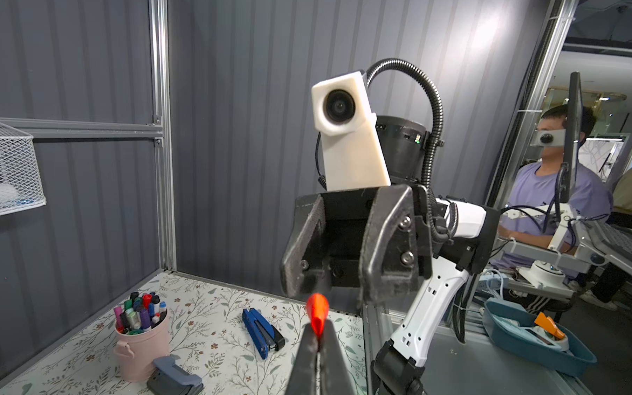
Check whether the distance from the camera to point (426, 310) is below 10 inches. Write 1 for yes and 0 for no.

0

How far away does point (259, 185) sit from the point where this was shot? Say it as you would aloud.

thirty inches

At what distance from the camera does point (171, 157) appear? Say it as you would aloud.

thirty-one inches

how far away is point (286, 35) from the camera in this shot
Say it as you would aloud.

twenty-six inches

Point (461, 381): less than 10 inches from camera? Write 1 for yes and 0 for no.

0

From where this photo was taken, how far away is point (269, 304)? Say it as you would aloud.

twenty-nine inches

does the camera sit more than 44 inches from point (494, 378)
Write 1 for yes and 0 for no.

0

